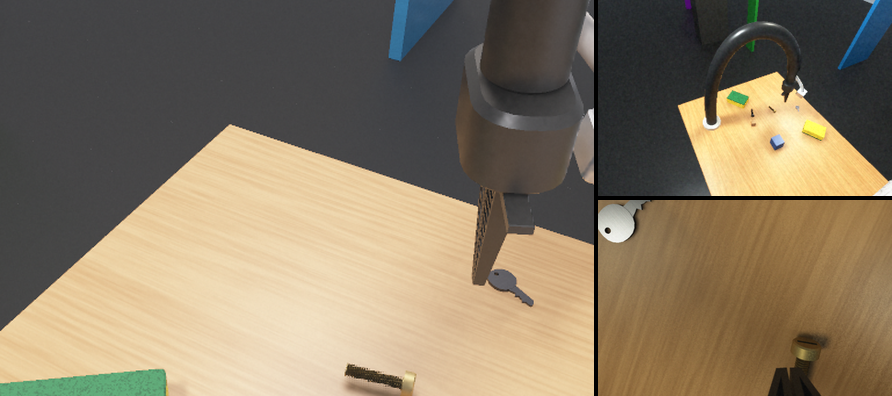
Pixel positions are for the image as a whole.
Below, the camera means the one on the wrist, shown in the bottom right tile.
the key located at (623, 216) relative offset (hand frame): Left by 92 mm, up by 46 mm, forward by 100 mm.
the bolt located at (805, 352) side relative to gripper (left/right): Right.
remaining end effector advance to the bolt located at (805, 352): 77 mm.
